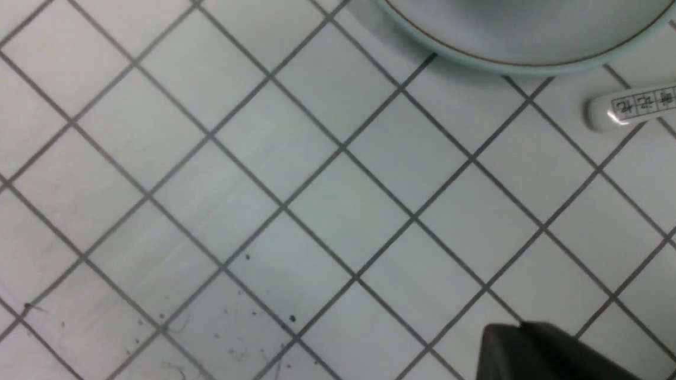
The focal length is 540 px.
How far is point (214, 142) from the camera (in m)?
0.254
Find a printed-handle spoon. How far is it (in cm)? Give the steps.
Position in the image: (640, 107)
Edges: (637, 88), (644, 121)
Size in the image = √((644 - 637)² + (121 - 88)²) = 34 px
Actual size ≈ 1.6 cm
Depth = focal length · actual size / size in the image = 540 · 1.6 / 34 = 25.4 cm
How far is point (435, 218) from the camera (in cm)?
25.9
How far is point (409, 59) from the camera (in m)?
0.261
